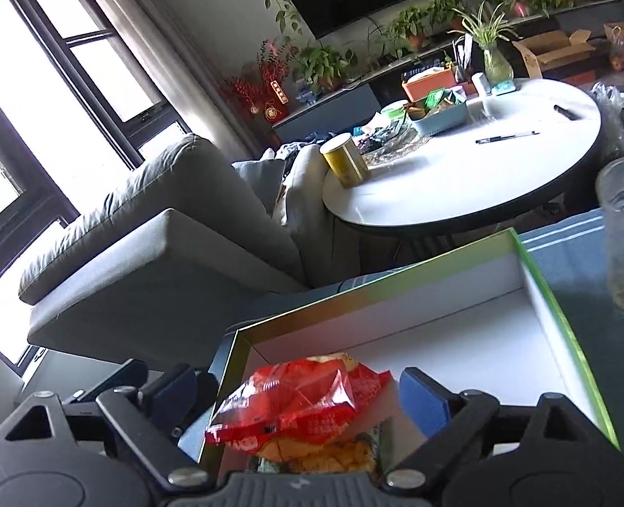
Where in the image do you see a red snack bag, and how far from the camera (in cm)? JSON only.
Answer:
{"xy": [289, 394], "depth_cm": 23.4}

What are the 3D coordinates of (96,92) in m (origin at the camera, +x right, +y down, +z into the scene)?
(-1.052, -0.826, 1.505)

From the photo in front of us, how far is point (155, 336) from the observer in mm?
671

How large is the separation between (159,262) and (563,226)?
479 millimetres

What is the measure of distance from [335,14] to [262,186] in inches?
70.02

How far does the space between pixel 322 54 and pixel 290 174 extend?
145.8cm

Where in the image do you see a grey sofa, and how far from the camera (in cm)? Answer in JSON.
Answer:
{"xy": [174, 230], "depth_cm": 47.3}

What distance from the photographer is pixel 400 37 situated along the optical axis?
188.6 centimetres

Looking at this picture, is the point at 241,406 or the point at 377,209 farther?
the point at 377,209

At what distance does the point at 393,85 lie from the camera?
2.019 m

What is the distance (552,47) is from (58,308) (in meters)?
2.434

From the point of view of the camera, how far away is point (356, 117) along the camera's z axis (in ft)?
6.977

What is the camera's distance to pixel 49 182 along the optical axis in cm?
114.8

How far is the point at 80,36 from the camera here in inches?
58.44

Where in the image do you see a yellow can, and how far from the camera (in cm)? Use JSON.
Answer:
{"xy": [344, 160], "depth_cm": 85.4}

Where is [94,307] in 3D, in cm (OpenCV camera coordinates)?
(-36.3, 8.4, 54.3)

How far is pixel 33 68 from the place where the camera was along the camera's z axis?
122.8 cm

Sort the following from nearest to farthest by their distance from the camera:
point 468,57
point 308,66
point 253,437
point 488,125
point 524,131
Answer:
point 253,437 < point 524,131 < point 488,125 < point 468,57 < point 308,66

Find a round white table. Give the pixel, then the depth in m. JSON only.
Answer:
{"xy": [493, 170], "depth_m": 0.629}

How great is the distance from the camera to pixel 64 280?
1.933 feet

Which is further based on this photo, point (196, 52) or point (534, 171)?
point (196, 52)
